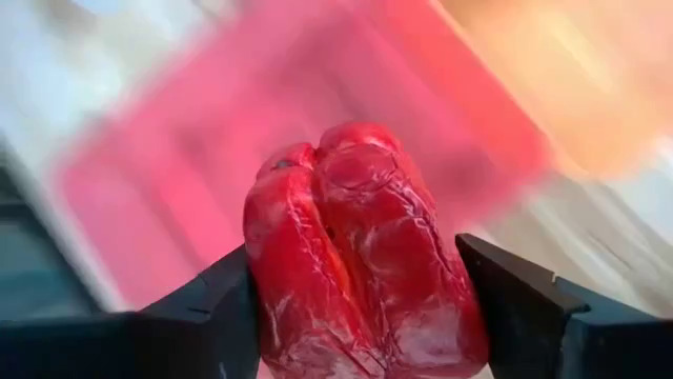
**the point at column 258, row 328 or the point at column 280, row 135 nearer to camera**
The point at column 258, row 328 sits closer.

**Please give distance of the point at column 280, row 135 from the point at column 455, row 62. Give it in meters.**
Approximately 0.14 m.

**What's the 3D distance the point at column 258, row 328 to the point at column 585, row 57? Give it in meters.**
Somewhere around 0.27 m.

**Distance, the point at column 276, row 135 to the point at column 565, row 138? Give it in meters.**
approx 0.21 m

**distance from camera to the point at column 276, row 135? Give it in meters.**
About 0.27 m.

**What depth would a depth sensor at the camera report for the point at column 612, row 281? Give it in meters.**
Roughly 0.23 m from the viewpoint.

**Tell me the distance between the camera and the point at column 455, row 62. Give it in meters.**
Somewhere near 0.24 m.

